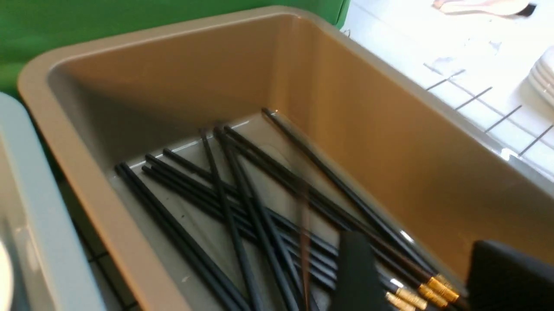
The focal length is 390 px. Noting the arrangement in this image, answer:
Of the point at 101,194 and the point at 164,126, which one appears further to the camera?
the point at 164,126

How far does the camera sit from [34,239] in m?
0.148

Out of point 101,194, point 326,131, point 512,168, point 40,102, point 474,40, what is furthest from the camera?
point 474,40

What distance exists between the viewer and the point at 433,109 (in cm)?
26.8

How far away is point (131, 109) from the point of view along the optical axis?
0.925 feet

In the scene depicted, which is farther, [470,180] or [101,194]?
[470,180]

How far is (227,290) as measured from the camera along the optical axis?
0.238 meters

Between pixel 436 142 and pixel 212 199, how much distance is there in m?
0.163

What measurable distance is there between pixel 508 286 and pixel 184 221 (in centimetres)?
21.3

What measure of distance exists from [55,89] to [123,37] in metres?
0.056

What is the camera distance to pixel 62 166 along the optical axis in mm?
174

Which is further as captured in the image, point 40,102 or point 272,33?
point 272,33

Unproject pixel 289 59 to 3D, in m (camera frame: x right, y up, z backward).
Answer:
(0.009, 0.087, -0.339)

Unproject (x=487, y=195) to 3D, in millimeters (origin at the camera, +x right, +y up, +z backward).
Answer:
(137, -23, -258)

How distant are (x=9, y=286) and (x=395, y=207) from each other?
0.836 feet

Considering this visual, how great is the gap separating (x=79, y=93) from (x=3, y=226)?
9.0 cm

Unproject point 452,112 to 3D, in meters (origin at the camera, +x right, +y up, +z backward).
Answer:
(0.118, 0.032, -0.266)

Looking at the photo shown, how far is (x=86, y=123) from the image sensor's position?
10.36 inches

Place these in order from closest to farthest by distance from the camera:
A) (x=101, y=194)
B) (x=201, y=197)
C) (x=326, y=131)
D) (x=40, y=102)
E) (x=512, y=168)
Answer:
(x=101, y=194)
(x=40, y=102)
(x=512, y=168)
(x=201, y=197)
(x=326, y=131)

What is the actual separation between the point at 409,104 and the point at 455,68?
0.860 ft

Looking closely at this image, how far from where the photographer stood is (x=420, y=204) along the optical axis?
295mm

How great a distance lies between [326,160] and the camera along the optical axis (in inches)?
13.28

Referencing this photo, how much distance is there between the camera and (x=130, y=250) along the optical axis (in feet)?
0.500
